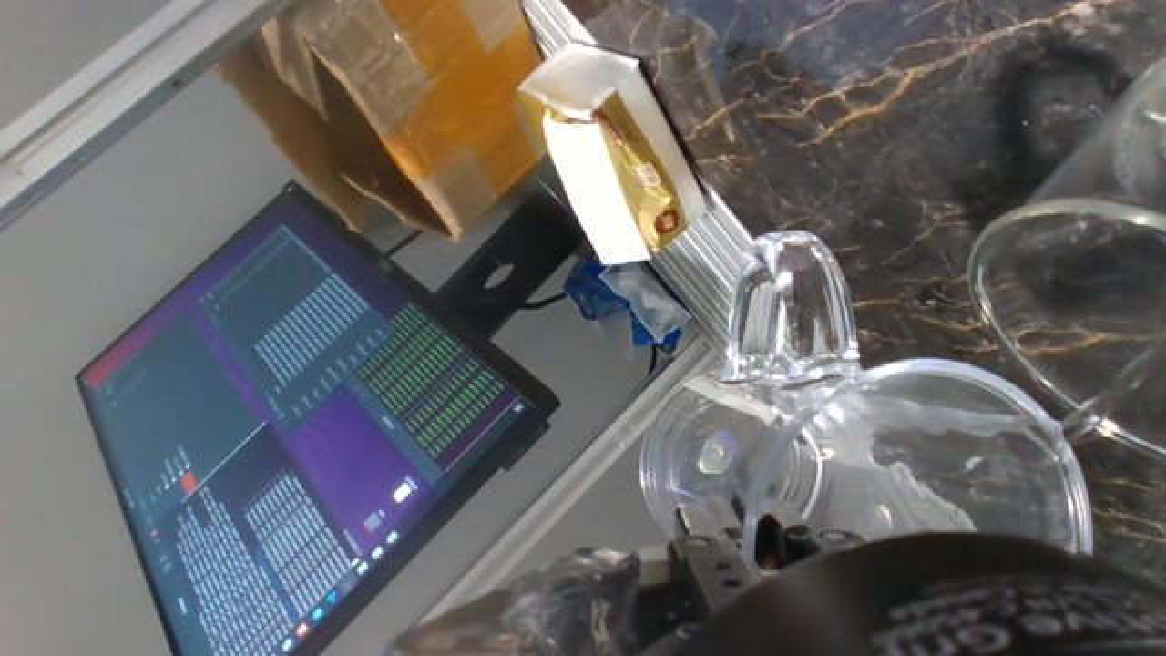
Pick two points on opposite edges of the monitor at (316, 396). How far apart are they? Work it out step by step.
Real size ≈ 31.8 cm
Opposite edges: (144, 567), (424, 290)
Size in the image = √((424 - 144)² + (567 - 290)²) = 394 px
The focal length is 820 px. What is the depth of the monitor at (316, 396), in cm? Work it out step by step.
Depth = focal length × real size / size in the image = 820 × 31.8 / 394 = 66.2 cm
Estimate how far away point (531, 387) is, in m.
0.60
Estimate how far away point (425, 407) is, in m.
0.64
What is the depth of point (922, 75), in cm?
33.5
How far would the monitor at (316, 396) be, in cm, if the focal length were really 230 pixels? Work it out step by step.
Depth = focal length × real size / size in the image = 230 × 31.8 / 394 = 18.6 cm
